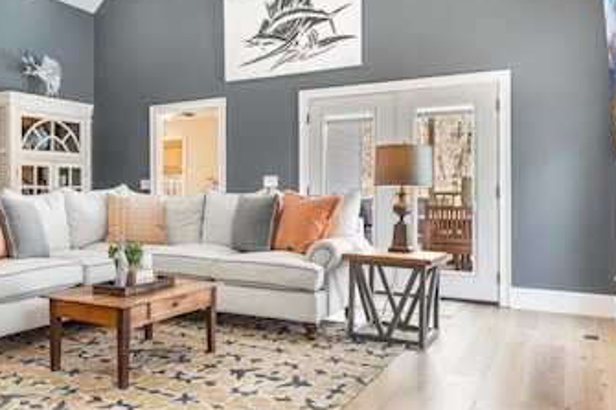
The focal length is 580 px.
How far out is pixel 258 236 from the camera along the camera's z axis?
457 centimetres

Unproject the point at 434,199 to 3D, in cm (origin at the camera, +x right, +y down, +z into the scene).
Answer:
(111, -5, 561)

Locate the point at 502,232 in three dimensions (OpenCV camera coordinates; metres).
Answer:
(1.62, 0.24, 5.43)

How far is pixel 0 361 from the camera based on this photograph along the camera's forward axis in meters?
3.18

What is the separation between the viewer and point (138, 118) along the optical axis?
273 inches

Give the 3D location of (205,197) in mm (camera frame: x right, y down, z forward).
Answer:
(-937, -64, 5115)

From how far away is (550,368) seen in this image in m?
3.63

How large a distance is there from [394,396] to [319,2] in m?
4.29

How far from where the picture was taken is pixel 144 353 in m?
3.45

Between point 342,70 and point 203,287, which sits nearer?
point 203,287

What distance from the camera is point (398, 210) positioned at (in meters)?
4.32

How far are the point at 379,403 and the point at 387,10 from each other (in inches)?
160

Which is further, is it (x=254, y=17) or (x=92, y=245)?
(x=254, y=17)

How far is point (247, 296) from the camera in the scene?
13.6ft

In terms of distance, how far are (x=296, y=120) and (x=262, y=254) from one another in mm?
2242

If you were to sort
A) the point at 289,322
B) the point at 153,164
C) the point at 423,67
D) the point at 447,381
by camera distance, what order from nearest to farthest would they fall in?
the point at 447,381 < the point at 289,322 < the point at 423,67 < the point at 153,164

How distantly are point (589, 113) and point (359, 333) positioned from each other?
2695mm

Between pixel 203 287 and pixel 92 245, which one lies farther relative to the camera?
pixel 92 245

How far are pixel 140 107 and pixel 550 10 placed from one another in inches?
172

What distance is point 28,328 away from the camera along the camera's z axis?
3468 millimetres

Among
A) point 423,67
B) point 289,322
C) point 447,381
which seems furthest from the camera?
point 423,67

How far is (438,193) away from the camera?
5.61 m

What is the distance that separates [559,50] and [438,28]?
1.00 m
